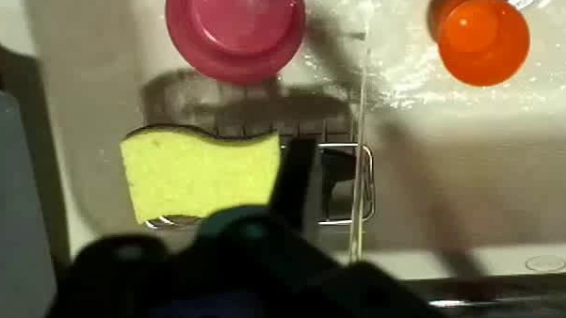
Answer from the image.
Euclidean the point at column 538, row 30–the yellow sponge at pixel column 197, row 174:
13.5 in
Euclidean the pink bowl at pixel column 235, row 14–the point at column 538, row 196:
12.1 in
Euclidean the point at column 444, row 154–the point at column 401, row 272:
6.5 in
Euclidean the point at column 155, row 161–the point at column 224, row 316:
16.4 in
camera-to-yellow sponge at pixel column 197, row 174 distance:
20.8 in
closer to viewer the pink bowl at pixel column 235, row 14 vs the point at column 224, row 316:
the point at column 224, row 316
the point at column 444, row 154 vs the point at column 401, row 272 closest:
the point at column 401, row 272
